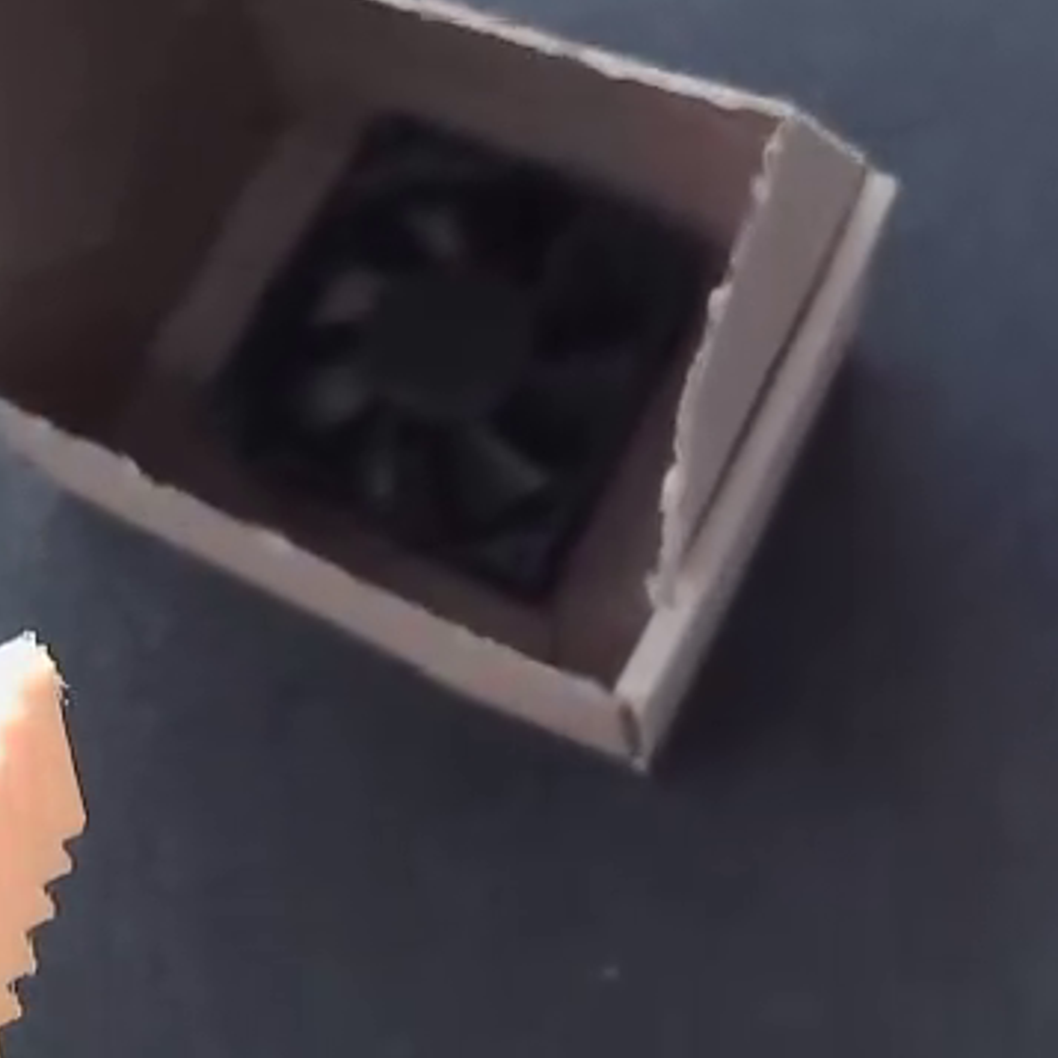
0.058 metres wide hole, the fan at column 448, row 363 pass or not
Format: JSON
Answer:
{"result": false}
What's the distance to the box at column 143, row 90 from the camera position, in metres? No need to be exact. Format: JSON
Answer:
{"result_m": 0.37}
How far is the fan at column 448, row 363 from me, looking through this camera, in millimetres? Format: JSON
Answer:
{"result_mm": 388}
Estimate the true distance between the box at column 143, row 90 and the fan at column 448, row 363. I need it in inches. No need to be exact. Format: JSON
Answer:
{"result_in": 4}
